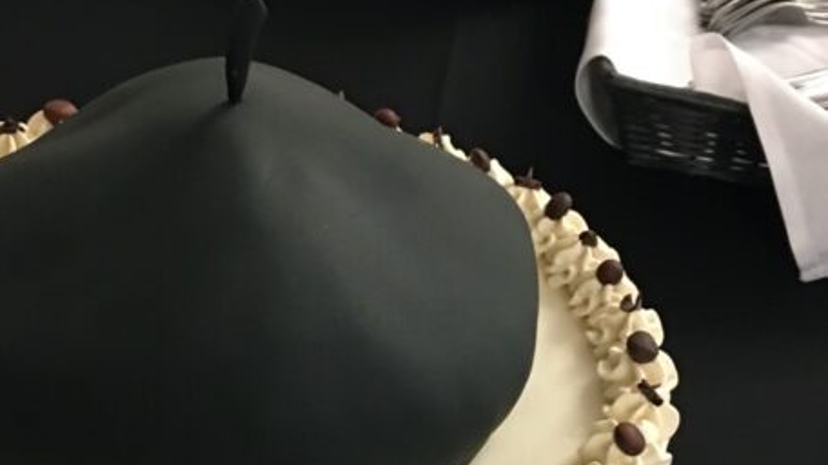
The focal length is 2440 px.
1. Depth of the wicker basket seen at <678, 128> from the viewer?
Looks like 119.0 cm.
